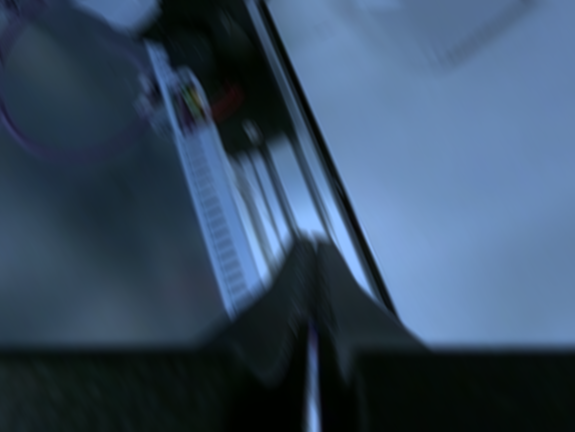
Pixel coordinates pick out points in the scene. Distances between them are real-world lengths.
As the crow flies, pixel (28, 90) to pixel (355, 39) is 40.1 centimeters.
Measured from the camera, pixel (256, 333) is 8.5 centimeters away.
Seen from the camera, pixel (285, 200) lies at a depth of 50.6 centimeters.
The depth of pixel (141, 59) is 60.7 centimeters.
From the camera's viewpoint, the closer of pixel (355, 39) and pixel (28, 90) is pixel (355, 39).
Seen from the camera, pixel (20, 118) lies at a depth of 66.2 centimeters.
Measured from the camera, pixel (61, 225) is 60.2 centimeters away.
